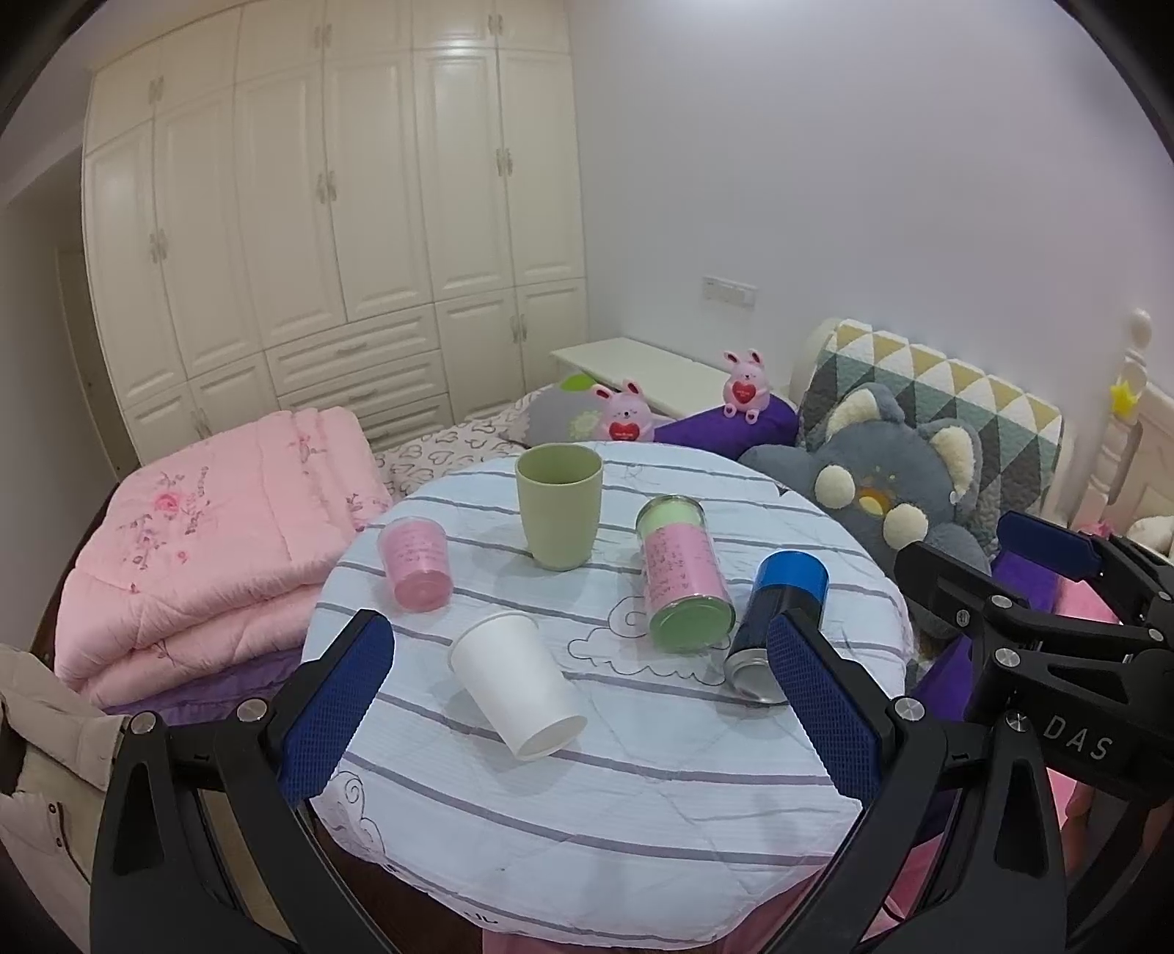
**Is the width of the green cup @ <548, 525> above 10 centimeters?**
No

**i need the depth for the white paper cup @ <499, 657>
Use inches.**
The distance from the camera to the white paper cup @ <499, 657> is 10.8 inches.

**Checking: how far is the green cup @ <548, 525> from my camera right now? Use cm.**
The green cup @ <548, 525> is at a depth of 39.5 centimeters.

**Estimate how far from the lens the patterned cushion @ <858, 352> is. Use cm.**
The patterned cushion @ <858, 352> appears at a camera distance of 91.8 centimeters.

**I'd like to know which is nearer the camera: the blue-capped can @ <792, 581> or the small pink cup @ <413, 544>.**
Comparing the blue-capped can @ <792, 581> and the small pink cup @ <413, 544>, the smaller distance from the camera belongs to the blue-capped can.

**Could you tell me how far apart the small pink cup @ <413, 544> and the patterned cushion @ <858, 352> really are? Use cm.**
As the crow flies, the small pink cup @ <413, 544> to the patterned cushion @ <858, 352> is 105.6 centimeters.

